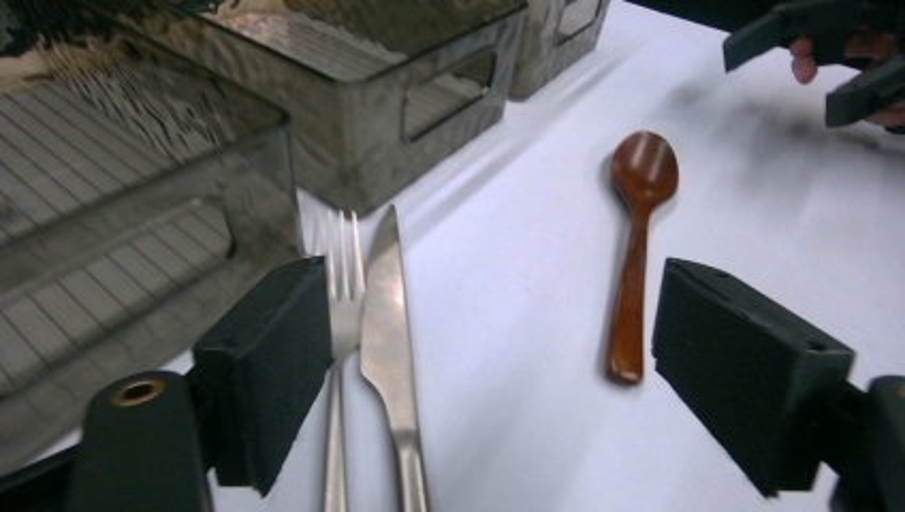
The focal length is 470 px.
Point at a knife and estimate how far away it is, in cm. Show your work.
Pixel: (387, 368)
Opposite edges: (360, 363), (411, 358)
Size in the image = sqrt((411 - 360)**2 + (363 - 358)**2) = 51 px
Actual size ~ 2.0 cm
Distance = focal length * actual size / size in the image = 470 * 2.0 / 51 = 18.4 cm
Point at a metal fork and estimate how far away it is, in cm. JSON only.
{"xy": [340, 250], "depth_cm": 23.0}
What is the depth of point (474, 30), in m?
0.24
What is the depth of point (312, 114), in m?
0.21
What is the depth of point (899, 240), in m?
0.28
